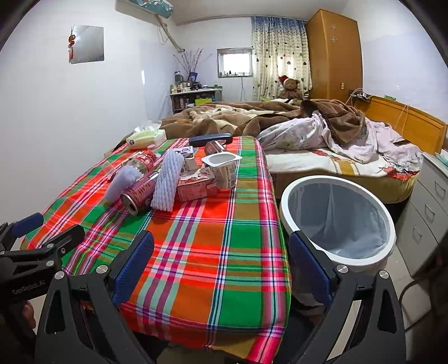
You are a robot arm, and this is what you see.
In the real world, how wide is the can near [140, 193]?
4.5cm.

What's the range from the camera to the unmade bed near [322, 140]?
79.6cm.

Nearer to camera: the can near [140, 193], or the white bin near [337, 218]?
The can.

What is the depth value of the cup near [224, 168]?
30.5cm.

